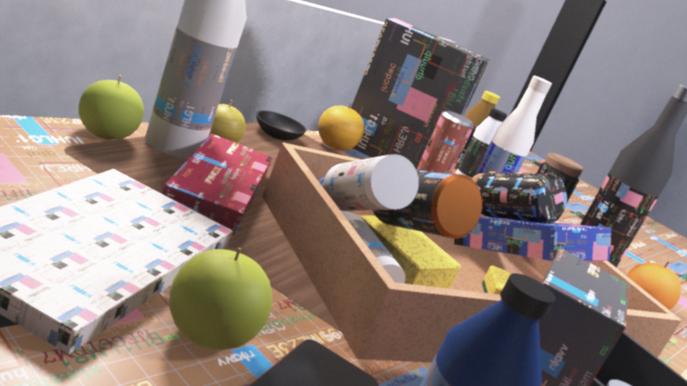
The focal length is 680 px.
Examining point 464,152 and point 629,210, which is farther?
point 464,152

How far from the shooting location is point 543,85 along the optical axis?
1.021 metres

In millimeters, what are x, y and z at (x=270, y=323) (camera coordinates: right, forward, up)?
(-64, 594, -115)

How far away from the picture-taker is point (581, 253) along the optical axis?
779 mm

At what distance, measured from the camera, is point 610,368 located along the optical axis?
0.712 metres

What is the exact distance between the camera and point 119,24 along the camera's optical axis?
3.710 feet

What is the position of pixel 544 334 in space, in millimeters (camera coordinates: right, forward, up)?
(146, 492, -103)

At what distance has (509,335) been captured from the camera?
40.4cm

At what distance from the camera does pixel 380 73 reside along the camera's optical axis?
3.663ft

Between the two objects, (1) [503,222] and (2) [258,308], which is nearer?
(2) [258,308]

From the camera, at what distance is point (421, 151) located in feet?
3.692

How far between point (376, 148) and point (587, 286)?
66.7cm

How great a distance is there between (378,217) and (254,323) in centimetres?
29.2

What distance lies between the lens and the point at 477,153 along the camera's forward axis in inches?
47.40

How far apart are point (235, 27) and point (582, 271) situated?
1.601ft

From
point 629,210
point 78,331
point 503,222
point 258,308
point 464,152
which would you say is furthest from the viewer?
point 464,152

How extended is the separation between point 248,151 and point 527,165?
872 millimetres

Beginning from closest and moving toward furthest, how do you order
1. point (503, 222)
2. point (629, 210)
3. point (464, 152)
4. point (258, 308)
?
point (258, 308), point (503, 222), point (629, 210), point (464, 152)

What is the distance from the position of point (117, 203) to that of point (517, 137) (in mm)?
629

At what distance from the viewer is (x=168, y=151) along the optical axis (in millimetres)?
842

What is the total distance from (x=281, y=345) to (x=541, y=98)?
63.9cm

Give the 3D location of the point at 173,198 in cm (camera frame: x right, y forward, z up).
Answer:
(-17.7, 70.5, -0.6)
